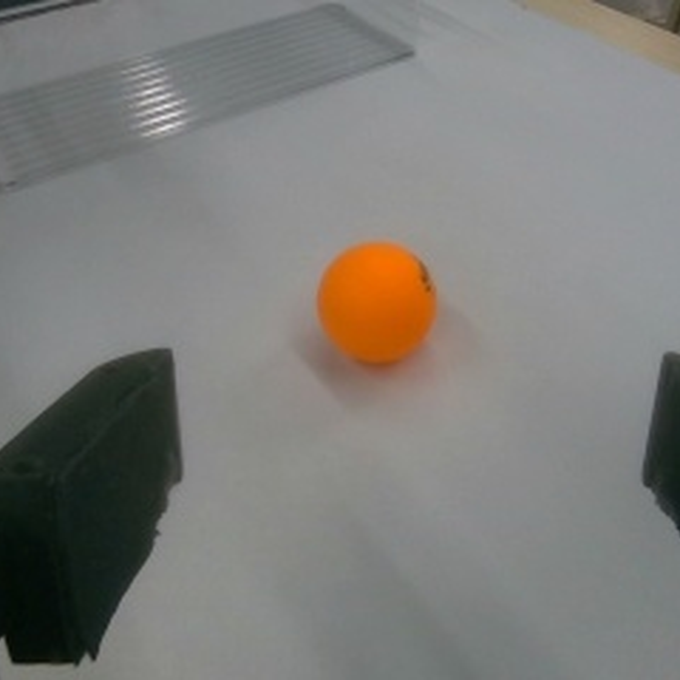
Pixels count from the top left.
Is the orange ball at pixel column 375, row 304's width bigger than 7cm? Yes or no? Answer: no
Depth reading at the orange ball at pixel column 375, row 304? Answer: Somewhere near 19.6cm.
